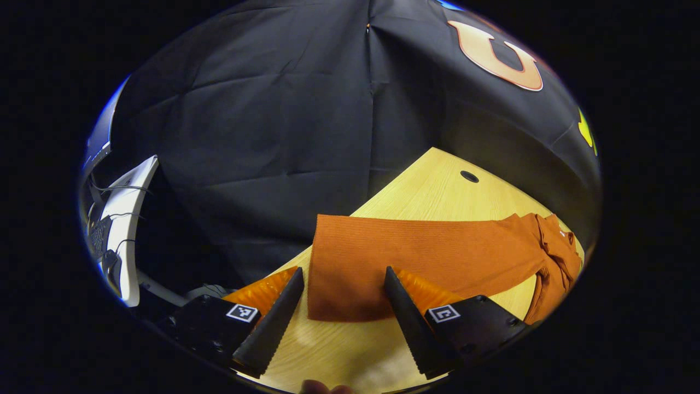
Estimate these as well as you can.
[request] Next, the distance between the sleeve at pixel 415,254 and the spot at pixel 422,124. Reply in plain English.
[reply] Best guess: 47.1 centimetres.
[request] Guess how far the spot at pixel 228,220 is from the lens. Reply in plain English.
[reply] 51.1 centimetres, roughly.
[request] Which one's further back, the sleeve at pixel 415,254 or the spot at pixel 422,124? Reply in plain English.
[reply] The spot at pixel 422,124 is further away.
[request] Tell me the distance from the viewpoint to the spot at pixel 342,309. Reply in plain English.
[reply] Depth: 11.0 centimetres.
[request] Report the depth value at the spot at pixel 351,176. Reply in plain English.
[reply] Approximately 57.7 centimetres.
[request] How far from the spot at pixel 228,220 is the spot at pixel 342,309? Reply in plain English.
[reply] My estimate is 58.1 centimetres.
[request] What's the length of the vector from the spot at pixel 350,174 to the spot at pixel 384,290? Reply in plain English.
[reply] Close to 48.4 centimetres.
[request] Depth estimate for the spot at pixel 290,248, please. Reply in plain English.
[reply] It's roughly 67.8 centimetres from the lens.
